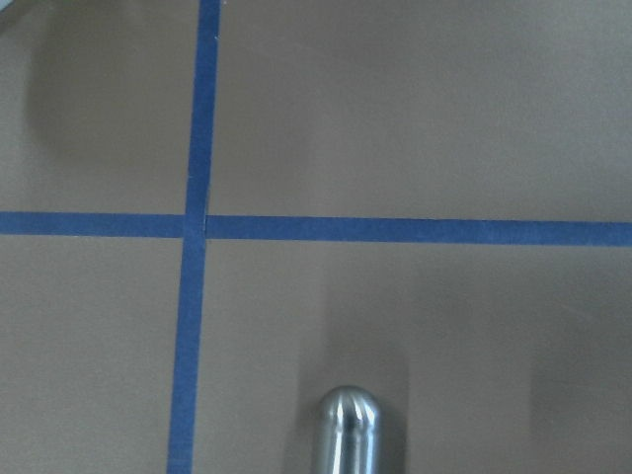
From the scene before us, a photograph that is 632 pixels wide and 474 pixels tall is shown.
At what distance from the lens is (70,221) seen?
194 mm

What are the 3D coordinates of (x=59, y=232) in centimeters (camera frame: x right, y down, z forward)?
(-10.8, -0.3, 19.4)

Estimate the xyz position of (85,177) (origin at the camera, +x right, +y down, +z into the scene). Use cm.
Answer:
(-9.9, -2.7, 19.6)

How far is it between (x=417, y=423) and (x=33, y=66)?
0.223 meters

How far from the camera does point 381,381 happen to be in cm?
17.8

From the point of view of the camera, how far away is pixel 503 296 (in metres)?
0.180

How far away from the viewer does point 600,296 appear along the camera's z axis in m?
0.178

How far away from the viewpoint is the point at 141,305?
0.188 metres

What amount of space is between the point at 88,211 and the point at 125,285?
36 millimetres

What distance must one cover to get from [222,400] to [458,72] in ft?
0.542

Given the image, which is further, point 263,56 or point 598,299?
point 263,56

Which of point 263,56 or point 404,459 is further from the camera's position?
point 263,56

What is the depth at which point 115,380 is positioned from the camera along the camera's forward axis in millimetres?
184

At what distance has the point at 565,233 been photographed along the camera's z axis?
0.182m

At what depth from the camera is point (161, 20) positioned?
20.3 centimetres

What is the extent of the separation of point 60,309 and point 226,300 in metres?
0.069

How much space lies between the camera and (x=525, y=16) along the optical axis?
0.194 metres

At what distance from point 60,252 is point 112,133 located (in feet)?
0.180

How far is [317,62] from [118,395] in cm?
16.0

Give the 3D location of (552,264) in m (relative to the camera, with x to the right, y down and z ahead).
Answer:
(0.093, 0.010, 0.180)
